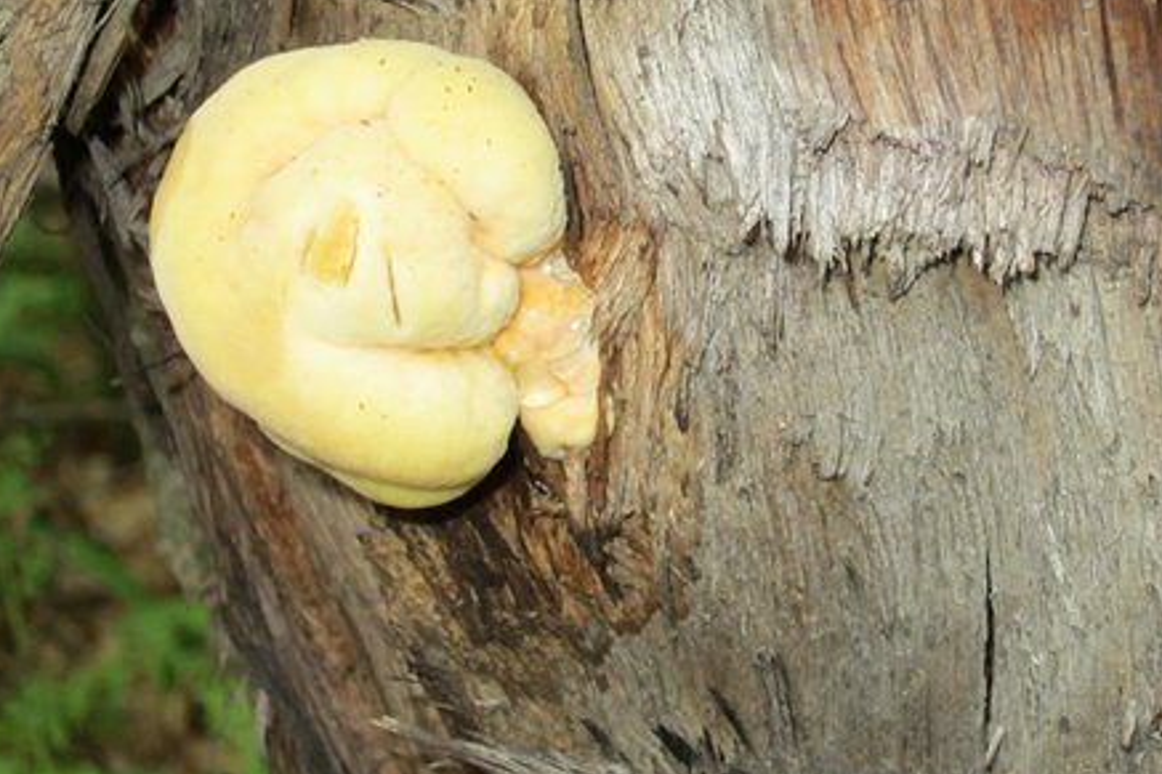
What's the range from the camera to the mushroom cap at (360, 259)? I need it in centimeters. 49.9
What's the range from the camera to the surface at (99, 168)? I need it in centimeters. 57.4
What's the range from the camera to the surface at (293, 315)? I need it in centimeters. 50.4
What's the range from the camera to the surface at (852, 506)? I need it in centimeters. 53.6
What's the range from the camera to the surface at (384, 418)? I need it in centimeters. 50.8
